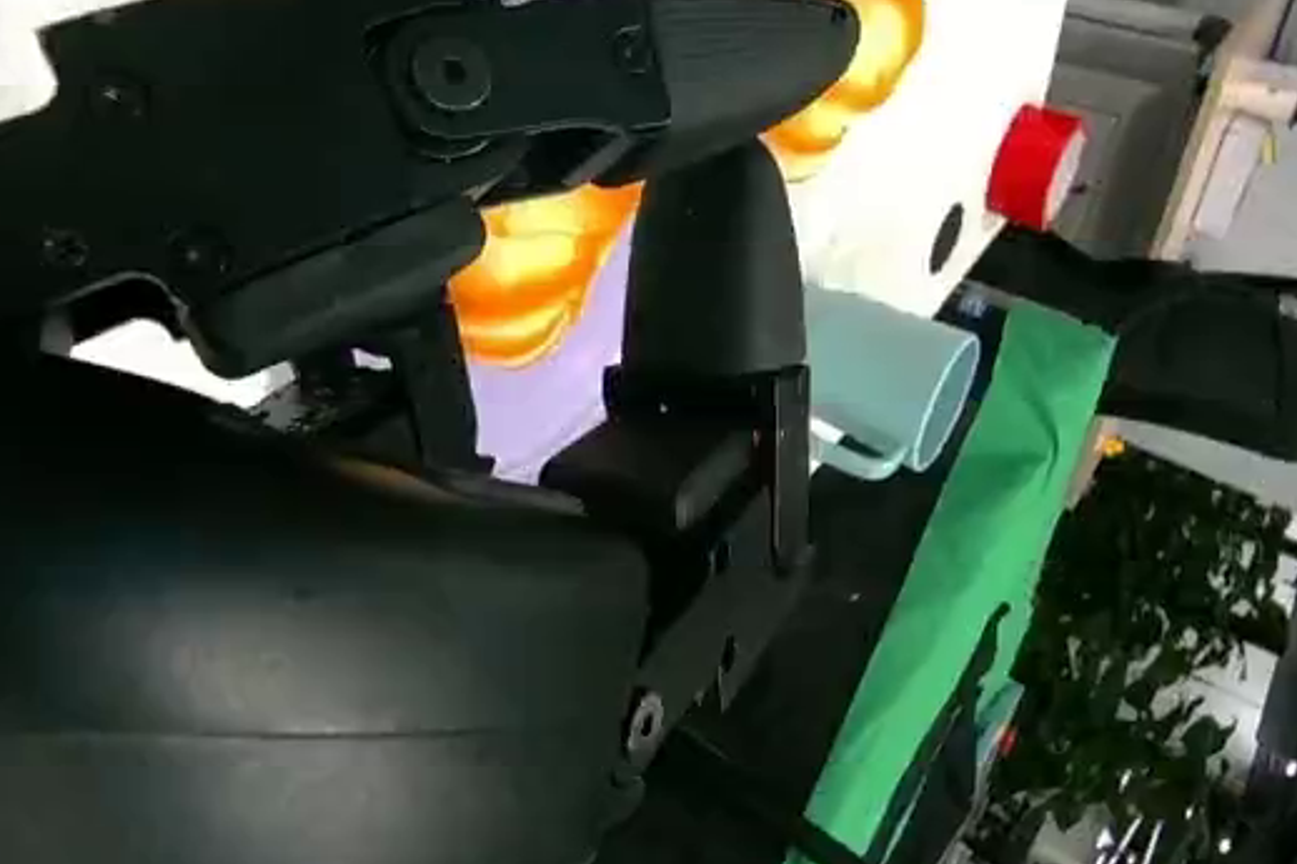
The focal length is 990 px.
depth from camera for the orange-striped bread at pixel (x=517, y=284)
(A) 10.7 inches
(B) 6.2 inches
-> A
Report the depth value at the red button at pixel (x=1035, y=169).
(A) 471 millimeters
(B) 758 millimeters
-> B
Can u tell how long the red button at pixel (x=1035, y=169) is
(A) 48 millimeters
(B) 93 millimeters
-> B
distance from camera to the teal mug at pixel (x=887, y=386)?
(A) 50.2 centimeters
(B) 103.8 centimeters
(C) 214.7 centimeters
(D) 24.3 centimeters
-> A
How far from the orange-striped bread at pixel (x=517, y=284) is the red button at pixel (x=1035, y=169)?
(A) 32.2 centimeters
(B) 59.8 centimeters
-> B
